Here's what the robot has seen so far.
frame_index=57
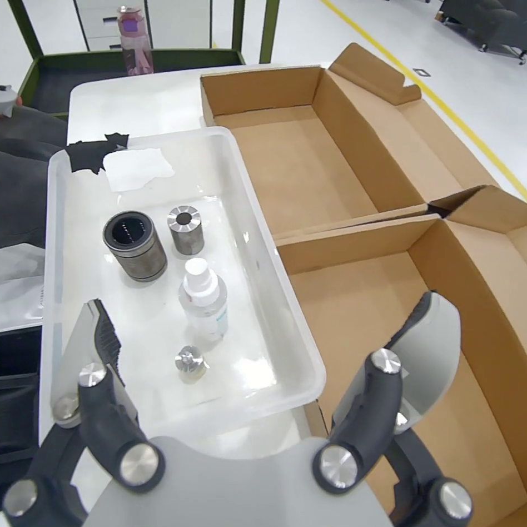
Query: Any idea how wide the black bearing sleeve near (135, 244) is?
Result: Roughly 4.8 centimeters
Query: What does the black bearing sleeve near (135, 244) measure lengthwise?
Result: Roughly 8.1 centimeters
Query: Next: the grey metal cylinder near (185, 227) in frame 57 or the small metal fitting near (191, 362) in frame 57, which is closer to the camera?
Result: The small metal fitting
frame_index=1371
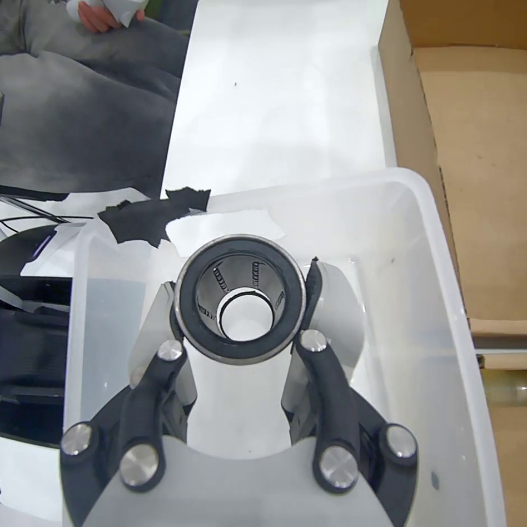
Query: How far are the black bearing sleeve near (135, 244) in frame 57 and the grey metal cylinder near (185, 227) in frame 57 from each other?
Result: Roughly 5.9 centimeters
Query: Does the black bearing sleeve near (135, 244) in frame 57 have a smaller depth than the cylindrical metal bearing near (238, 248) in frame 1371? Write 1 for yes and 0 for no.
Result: 0
